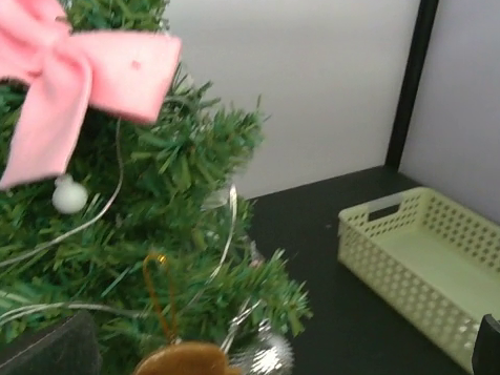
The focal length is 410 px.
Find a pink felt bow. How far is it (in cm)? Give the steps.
Pixel: (16, 38)
Edges: (5, 188), (73, 34)
Apparent size = sqrt((73 - 5)**2 + (188 - 34)**2) = 168 px
Physical size ~ 7.0 cm
Depth = focal length * physical size / apparent size = 410 * 7.0 / 168 = 17.1 cm
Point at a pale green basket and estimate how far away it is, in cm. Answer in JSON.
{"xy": [441, 264], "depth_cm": 67.1}
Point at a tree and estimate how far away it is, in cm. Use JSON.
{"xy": [182, 159], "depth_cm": 19.9}
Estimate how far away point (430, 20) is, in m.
0.88
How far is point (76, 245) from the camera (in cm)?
21.6
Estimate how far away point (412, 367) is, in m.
0.49
